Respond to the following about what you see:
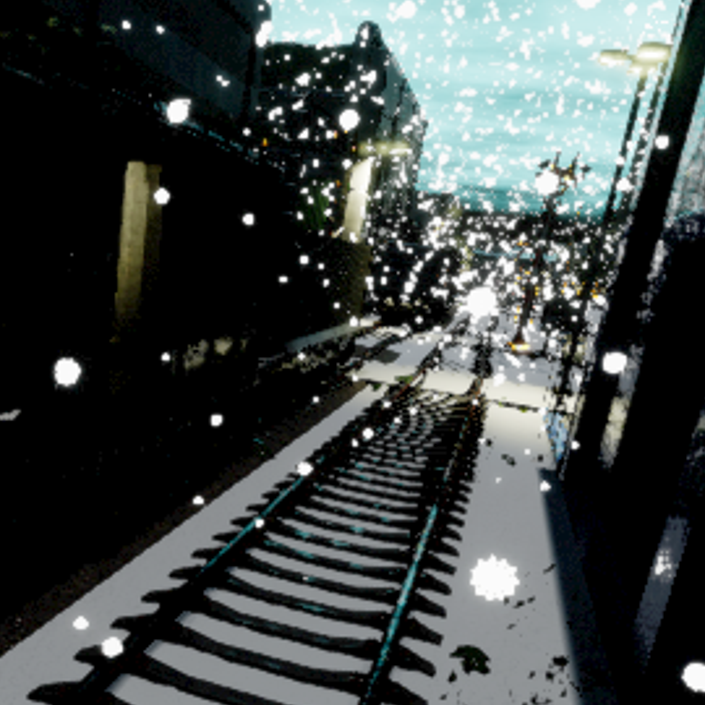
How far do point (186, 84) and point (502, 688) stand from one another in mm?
19783

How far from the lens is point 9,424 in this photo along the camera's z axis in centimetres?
726

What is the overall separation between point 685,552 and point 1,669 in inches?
234

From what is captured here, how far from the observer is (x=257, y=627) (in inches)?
316

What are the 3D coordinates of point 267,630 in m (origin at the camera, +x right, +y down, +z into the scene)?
(-0.83, 2.78, 8.02)

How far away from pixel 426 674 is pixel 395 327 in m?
45.6

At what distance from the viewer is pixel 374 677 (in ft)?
22.8

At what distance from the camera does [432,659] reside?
8175mm

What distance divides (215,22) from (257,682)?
22109 millimetres

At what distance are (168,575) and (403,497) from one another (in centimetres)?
577

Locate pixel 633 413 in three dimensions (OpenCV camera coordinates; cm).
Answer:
(457, 119, 1534)

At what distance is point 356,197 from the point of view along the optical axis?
52.8 m

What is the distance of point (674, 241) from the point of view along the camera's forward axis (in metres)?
15.3

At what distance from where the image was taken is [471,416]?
2315cm

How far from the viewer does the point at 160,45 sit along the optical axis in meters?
21.8

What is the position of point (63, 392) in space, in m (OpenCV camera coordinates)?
(-2.95, 0.40, 8.27)

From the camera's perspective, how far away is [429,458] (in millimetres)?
17686
